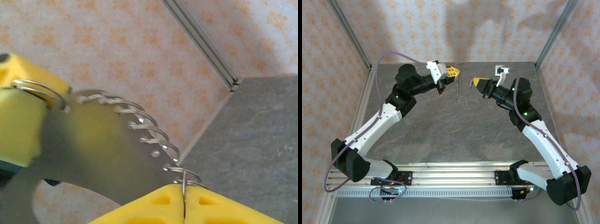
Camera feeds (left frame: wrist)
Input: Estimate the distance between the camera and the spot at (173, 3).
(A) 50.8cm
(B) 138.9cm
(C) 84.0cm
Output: C
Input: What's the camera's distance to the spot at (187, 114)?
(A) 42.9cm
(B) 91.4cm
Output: B
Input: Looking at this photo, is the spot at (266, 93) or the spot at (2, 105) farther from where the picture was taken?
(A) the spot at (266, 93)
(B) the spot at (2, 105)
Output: A
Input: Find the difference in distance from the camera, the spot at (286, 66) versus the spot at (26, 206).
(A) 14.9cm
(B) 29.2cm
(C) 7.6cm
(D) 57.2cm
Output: D
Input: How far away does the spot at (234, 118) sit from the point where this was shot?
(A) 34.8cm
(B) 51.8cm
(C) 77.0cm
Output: C
